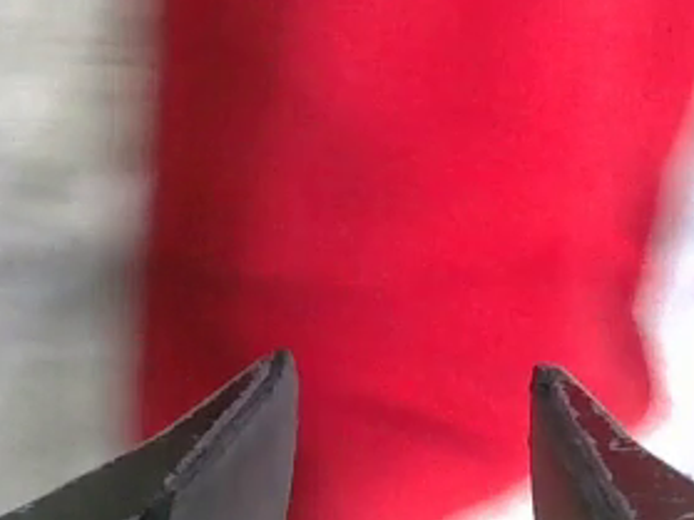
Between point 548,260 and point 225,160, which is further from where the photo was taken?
point 548,260

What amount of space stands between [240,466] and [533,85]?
5.64 inches

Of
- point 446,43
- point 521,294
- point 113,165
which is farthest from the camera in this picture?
point 521,294

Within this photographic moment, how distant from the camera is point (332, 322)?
8.54 inches

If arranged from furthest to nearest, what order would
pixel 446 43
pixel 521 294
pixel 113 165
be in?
1. pixel 521 294
2. pixel 446 43
3. pixel 113 165

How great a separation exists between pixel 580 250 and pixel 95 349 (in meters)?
0.140

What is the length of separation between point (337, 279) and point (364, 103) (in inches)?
1.56

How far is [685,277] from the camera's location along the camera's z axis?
40.7 centimetres

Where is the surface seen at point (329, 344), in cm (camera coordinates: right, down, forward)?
(-0.3, 1.9, 21.9)

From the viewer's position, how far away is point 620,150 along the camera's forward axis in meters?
0.272

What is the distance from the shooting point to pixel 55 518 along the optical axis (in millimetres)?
88

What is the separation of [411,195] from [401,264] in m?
0.017

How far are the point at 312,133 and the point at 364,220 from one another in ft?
0.083

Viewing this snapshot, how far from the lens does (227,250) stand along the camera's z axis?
19.9 centimetres

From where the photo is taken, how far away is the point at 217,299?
0.667ft

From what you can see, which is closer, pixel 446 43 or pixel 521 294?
pixel 446 43

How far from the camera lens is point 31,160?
170 mm

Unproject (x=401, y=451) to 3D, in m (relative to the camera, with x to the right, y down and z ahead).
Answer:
(0.014, 0.046, 0.236)

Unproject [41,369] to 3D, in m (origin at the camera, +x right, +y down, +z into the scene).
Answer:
(-0.056, 0.020, 0.186)

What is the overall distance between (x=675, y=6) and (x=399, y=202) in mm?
116

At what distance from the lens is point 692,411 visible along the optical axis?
479 millimetres

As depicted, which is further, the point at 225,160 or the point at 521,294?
the point at 521,294

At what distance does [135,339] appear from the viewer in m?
0.200
